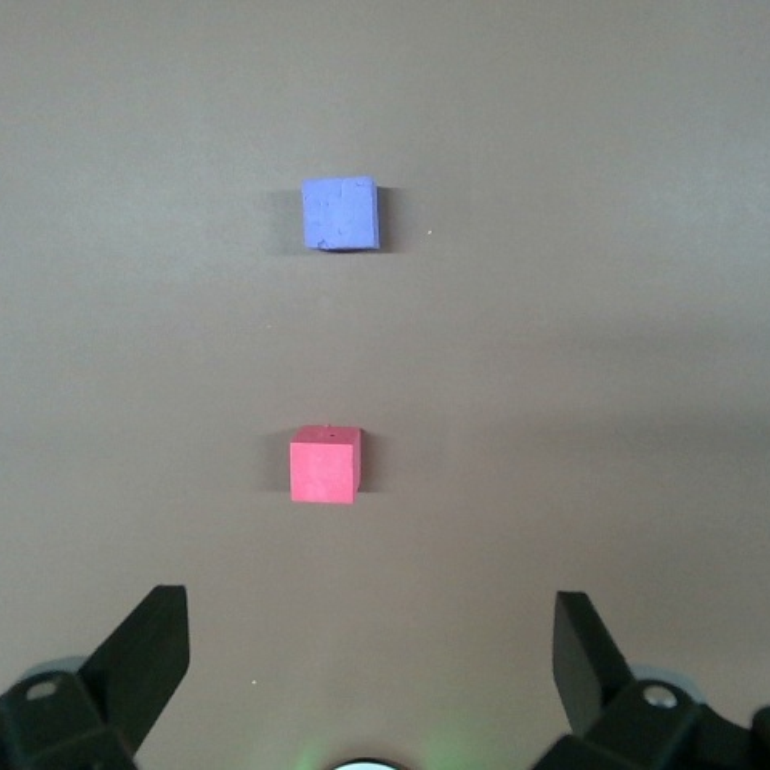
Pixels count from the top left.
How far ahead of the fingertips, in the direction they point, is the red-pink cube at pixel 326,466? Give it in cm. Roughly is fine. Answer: Approximately 42 centimetres.
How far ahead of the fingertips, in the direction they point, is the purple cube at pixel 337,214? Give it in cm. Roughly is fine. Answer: Approximately 40 centimetres.
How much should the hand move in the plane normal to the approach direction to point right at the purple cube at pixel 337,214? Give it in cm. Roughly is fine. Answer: 5 centimetres to the left, 18 centimetres up.
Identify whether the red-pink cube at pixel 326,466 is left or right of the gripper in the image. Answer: Left.
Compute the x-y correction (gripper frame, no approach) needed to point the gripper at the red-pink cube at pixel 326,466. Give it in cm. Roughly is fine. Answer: 7 centimetres to the left, 4 centimetres down.
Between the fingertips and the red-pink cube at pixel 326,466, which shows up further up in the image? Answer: The red-pink cube at pixel 326,466.
